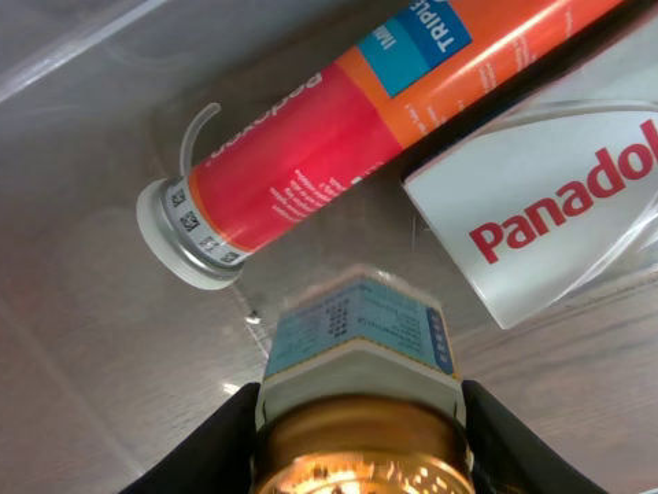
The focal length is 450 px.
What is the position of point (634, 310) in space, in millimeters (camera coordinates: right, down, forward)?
(107, 22, 147)

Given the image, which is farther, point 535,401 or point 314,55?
point 535,401

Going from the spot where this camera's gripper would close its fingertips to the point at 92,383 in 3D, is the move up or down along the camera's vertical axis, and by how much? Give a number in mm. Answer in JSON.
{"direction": "down", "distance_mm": 21}

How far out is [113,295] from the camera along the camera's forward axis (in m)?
0.171

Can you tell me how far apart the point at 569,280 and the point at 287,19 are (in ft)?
0.349

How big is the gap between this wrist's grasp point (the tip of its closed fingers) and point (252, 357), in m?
0.086

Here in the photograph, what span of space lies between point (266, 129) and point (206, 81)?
4.3cm

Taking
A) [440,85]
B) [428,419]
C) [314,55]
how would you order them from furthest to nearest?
[314,55] > [440,85] > [428,419]

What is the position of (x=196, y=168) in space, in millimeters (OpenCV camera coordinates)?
(-33, -20, 115)

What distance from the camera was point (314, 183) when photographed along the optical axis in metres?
0.107

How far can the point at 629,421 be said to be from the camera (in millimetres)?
164

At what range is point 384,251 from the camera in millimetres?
151

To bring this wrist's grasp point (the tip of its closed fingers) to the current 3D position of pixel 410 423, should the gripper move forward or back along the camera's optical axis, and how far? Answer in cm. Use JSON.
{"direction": "back", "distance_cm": 2.1}

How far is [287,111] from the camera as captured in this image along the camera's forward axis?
10.6 cm

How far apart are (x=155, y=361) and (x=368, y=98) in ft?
0.445

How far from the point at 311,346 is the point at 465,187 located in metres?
0.054

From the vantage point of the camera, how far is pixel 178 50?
136 mm

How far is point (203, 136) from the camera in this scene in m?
0.144

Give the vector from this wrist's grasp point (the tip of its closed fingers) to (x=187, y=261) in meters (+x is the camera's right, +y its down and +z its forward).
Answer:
(-0.043, -0.030, 0.021)

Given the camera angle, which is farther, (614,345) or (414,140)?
(614,345)

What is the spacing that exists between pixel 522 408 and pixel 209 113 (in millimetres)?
156

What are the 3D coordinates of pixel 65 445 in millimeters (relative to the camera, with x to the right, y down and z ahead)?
(-114, 86, 202)

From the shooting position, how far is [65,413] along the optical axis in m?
0.195

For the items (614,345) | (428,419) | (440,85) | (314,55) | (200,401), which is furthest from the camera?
(200,401)

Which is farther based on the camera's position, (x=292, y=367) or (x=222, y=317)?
(x=222, y=317)

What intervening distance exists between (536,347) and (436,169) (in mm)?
89

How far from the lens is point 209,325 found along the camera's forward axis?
0.171 m
